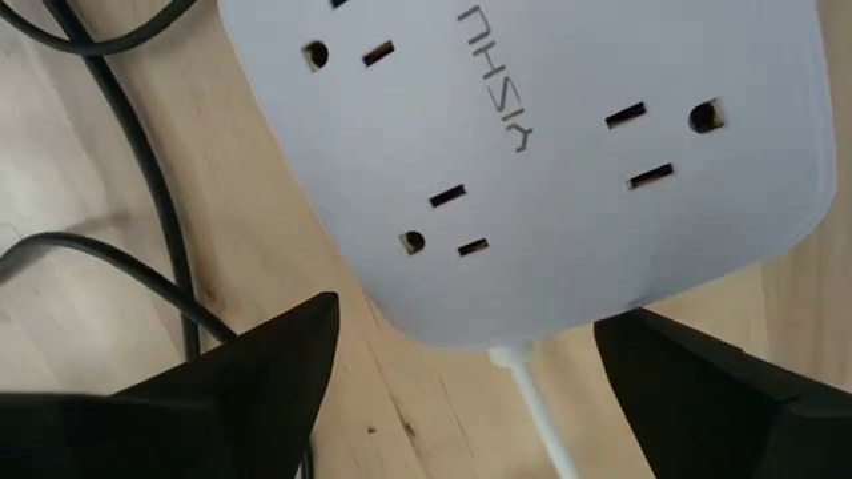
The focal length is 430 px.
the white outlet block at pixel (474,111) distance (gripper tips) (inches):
2
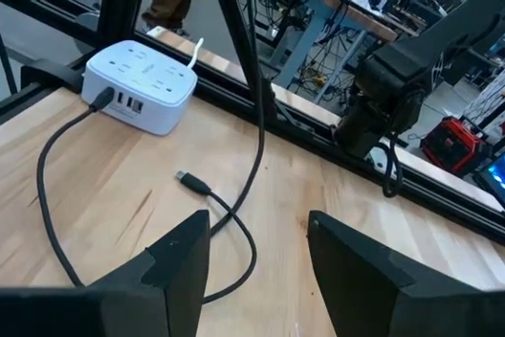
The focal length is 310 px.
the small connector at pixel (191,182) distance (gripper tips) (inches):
7
